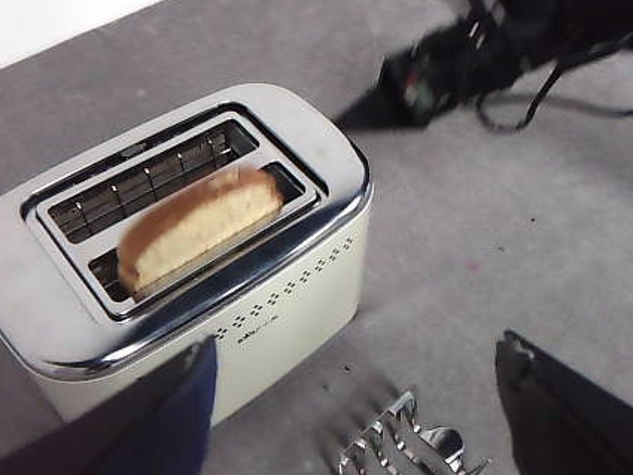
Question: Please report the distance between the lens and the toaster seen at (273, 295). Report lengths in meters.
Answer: Looks like 0.438m.

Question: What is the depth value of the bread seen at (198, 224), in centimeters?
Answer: 39.7cm.

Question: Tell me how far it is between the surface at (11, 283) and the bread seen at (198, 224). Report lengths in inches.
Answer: Straight line: 4.6in.

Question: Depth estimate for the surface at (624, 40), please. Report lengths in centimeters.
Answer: Its depth is about 52.3cm.

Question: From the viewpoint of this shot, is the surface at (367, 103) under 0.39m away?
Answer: no

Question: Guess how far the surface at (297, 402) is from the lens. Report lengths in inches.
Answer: 21.9in or so.

